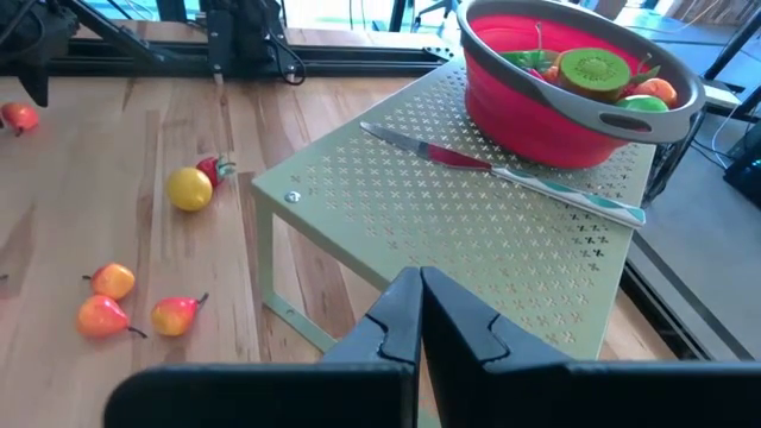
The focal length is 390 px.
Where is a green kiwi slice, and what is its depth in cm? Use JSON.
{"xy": [596, 73], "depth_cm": 27.9}
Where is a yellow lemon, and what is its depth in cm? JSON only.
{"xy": [188, 184], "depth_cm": 38.9}
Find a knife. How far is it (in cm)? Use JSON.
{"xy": [622, 213], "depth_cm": 28.9}
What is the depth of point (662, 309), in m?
0.421
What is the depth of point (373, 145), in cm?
29.7
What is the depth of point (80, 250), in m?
0.355
